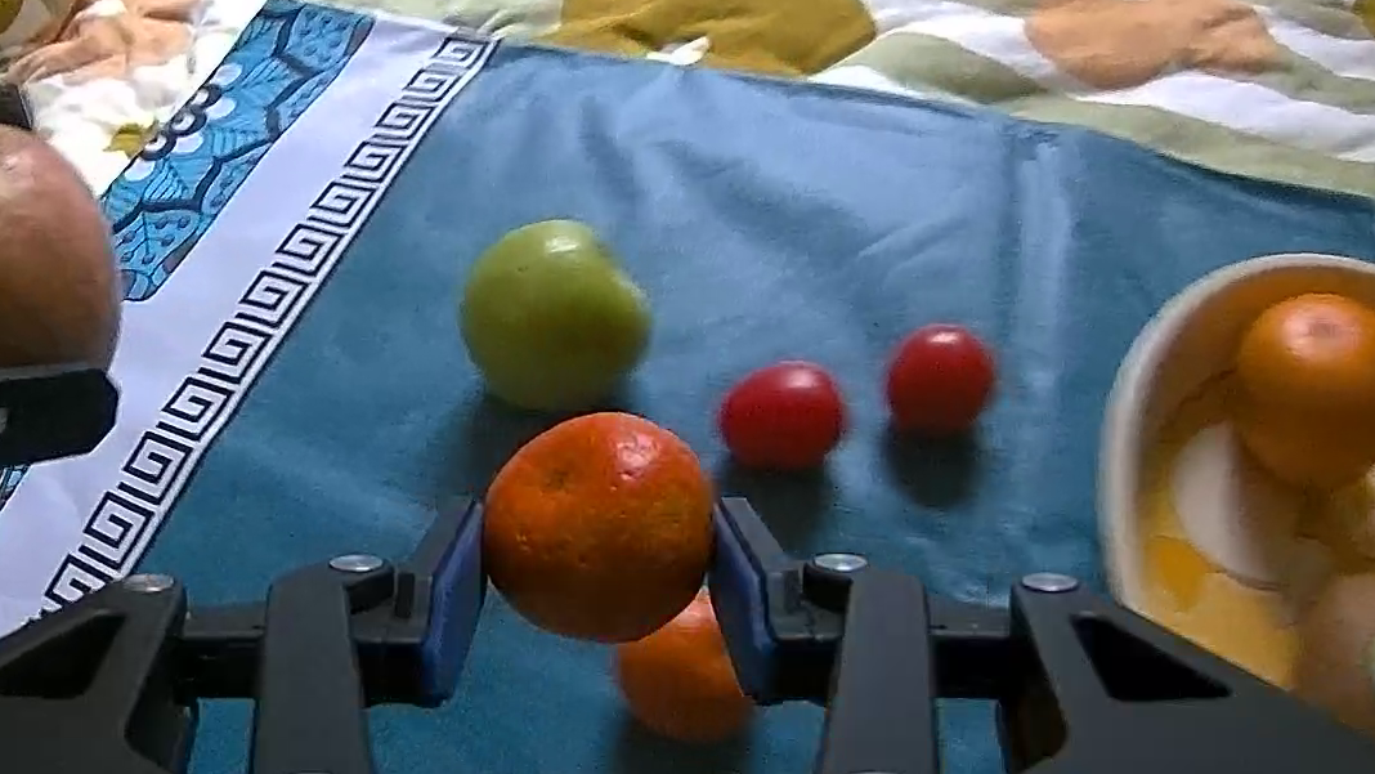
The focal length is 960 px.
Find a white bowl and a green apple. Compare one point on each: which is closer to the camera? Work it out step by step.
White bowl: pixel (1136, 405), depth: about 22.3 cm
Green apple: pixel (552, 311), depth: about 25.8 cm
Comparison: 22.3 < 25.8
Closer: white bowl
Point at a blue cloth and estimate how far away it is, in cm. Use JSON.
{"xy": [836, 171], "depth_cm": 34.0}
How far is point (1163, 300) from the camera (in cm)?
28.5
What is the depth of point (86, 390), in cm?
14.8
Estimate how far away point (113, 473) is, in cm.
28.4
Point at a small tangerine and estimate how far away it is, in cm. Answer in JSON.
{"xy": [679, 672], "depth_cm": 20.2}
